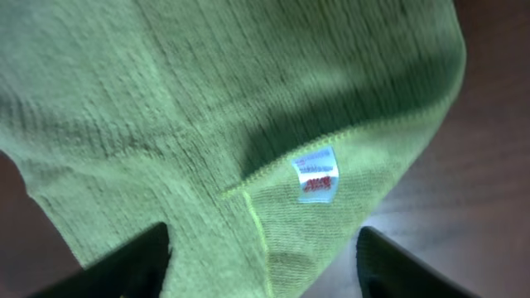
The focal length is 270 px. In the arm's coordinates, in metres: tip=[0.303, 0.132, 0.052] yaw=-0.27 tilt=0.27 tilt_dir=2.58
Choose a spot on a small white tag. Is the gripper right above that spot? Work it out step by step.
Small white tag: pixel (315, 165)
Spot straight below the gripper: (291, 173)
Offset right in the picture ≈ 0.013 m
Offset up in the picture ≈ 0.007 m
Picture right, in the arm's axes = (cos(yaw), sin(yaw)) = (cos(-0.27), sin(-0.27)) = (0.964, -0.267)
Picture up, in the arm's axes = (-sin(yaw), cos(yaw)) = (0.267, 0.964)
Move = offset right × picture right + offset up × picture up = 0.013 × (0.964, -0.267) + 0.007 × (0.267, 0.964) = (0.014, 0.003) m
New position = tip + move = (0.303, 0.132) + (0.014, 0.003) = (0.317, 0.135) m
Distance to move = √(0.014² + 0.003²) = 0.014 m
Lined up (within 0.02 m)? 0.014 < 0.02, so yes
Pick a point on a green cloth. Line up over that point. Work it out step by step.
Green cloth: pixel (170, 95)
Spot straight below the gripper: (291, 173)
Offset right in the picture ≈ -0.071 m
Offset up in the picture ≈ 0.040 m
Picture right, in the arm's axes = (cos(yaw), sin(yaw)) = (cos(-0.27), sin(-0.27)) = (0.964, -0.267)
Picture up, in the arm's axes = (-sin(yaw), cos(yaw)) = (0.267, 0.964)
Move = offset right × picture right + offset up × picture up = -0.071 × (0.964, -0.267) + 0.040 × (0.267, 0.964) = (-0.058, 0.058) m
New position = tip + move = (0.303, 0.132) + (-0.058, 0.058) = (0.245, 0.190) m
Distance to move = √((-0.058)² + 0.058²) = 0.082 m
Lined up already (within 0.02 m)? 0.082 ≥ 0.02, so no
